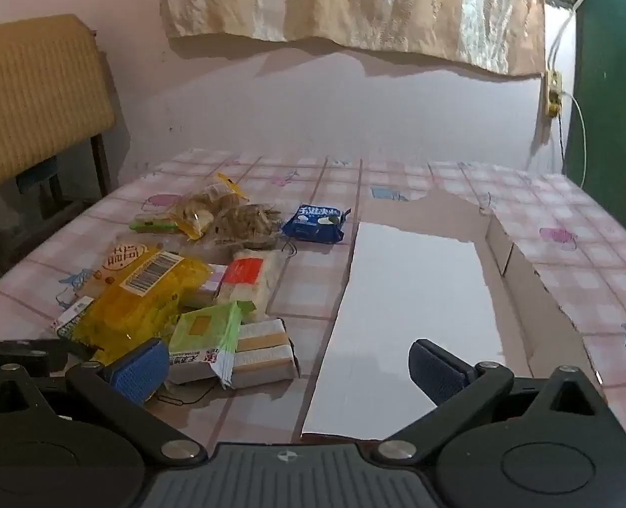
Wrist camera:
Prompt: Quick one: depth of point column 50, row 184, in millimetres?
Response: 1217 millimetres

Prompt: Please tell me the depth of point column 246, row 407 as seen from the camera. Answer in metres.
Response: 0.210 metres

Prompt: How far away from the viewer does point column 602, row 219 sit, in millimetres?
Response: 464 millimetres

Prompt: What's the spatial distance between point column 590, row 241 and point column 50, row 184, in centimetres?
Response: 169.8 centimetres

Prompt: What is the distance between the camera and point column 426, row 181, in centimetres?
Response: 58.2 centimetres

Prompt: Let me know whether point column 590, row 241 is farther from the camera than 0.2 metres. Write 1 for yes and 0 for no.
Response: 1

